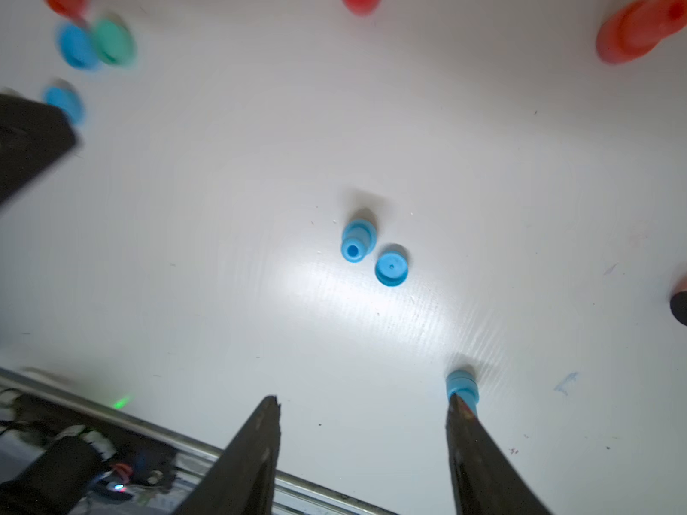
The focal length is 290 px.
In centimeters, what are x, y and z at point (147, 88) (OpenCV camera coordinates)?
(-14.7, -11.9, 22.5)

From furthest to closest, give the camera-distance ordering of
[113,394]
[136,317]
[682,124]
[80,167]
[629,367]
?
[113,394] > [136,317] > [80,167] > [629,367] > [682,124]

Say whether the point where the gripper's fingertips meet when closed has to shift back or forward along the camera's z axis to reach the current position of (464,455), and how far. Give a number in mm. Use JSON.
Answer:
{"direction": "back", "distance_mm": 19}

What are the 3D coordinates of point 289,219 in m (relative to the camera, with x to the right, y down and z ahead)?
(-0.042, -0.029, 0.236)

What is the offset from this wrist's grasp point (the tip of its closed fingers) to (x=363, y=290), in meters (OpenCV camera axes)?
(0.011, -0.024, 0.147)

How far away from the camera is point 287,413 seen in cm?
30.3

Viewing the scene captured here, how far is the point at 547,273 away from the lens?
0.209m

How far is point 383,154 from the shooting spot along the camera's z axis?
0.677ft

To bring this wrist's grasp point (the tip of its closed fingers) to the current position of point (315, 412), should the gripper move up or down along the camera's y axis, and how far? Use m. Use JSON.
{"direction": "down", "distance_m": 0.096}

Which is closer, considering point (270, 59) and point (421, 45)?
point (421, 45)

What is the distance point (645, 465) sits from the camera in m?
0.243

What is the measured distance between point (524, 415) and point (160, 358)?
0.357 meters

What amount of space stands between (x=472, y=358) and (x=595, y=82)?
0.667 feet

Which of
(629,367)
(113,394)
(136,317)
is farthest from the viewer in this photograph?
(113,394)

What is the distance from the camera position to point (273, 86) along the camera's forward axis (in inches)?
8.14

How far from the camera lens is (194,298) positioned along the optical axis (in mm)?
278

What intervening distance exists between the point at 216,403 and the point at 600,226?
37.7cm

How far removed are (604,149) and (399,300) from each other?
0.561ft

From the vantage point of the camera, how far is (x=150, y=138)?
0.237 metres

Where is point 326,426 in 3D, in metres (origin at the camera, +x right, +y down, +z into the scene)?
(-0.016, 0.160, 0.298)

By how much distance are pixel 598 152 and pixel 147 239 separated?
0.356 m

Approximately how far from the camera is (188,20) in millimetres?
204

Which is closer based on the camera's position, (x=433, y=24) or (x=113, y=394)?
(x=433, y=24)

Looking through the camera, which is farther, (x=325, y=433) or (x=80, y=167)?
(x=325, y=433)

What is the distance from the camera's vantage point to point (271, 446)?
91 millimetres

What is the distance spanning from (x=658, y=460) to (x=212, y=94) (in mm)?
468

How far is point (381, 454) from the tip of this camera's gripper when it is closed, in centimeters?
24.7
